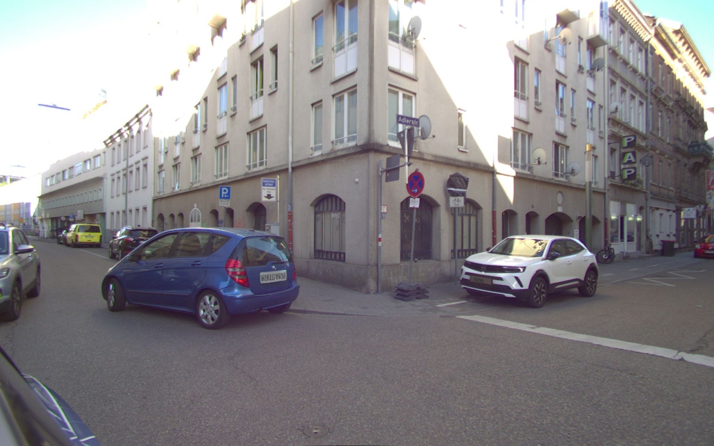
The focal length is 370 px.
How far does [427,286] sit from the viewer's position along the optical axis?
408 inches

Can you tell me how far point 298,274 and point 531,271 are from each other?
4955 millimetres

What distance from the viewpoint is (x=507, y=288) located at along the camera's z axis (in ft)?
25.7

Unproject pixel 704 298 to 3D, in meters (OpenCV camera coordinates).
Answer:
(8.65, 1.84, 9.10)

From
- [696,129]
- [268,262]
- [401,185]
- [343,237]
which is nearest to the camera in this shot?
[268,262]

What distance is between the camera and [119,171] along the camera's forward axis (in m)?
33.5

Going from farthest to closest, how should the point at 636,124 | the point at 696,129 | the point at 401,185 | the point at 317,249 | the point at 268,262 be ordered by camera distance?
the point at 696,129 → the point at 636,124 → the point at 317,249 → the point at 401,185 → the point at 268,262

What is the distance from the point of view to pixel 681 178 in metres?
29.4

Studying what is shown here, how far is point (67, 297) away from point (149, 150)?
67.7ft

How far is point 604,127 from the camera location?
1919 cm

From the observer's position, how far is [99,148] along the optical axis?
38870mm

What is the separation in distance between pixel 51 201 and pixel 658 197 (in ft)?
230

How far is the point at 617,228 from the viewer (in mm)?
20444

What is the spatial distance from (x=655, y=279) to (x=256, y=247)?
49.4ft

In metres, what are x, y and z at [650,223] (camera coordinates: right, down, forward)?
(18.93, 0.08, 23.52)

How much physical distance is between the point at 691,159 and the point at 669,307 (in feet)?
106

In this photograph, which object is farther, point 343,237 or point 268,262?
point 343,237

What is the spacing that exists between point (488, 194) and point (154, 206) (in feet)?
72.4

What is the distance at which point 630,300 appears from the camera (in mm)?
9057

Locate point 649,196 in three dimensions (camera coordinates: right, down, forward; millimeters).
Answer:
(18915, -1580, 23548)

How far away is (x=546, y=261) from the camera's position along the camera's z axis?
8.31 metres

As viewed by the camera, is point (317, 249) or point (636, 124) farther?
point (636, 124)

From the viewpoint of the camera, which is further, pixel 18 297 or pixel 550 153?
pixel 550 153
